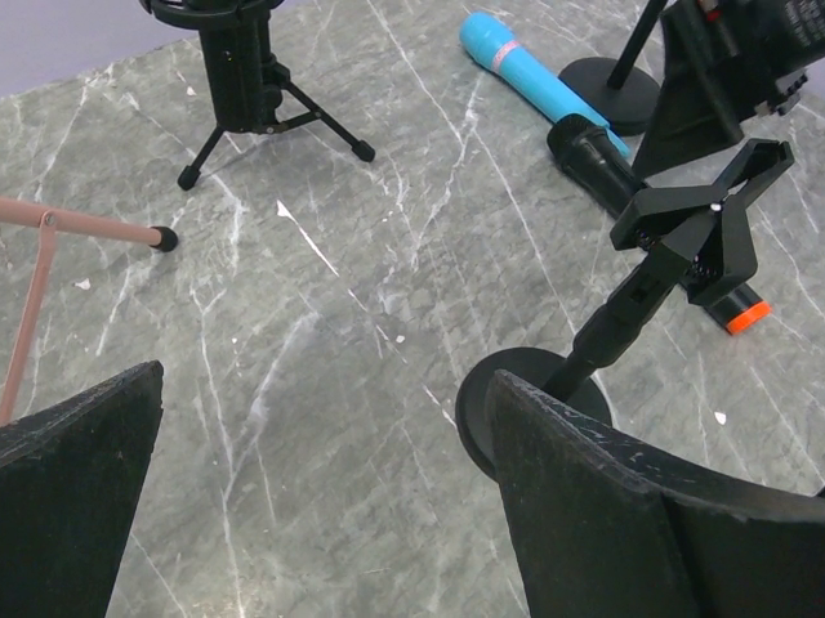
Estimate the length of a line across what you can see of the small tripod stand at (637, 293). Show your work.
Physical span ≈ 24.9 cm
Edges: (476, 462), (783, 141)
Apparent span = √((783 - 476)² + (462 - 141)²) = 444 px
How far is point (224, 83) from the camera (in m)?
0.39
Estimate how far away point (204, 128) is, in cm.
55.5
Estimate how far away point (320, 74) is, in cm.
60.8
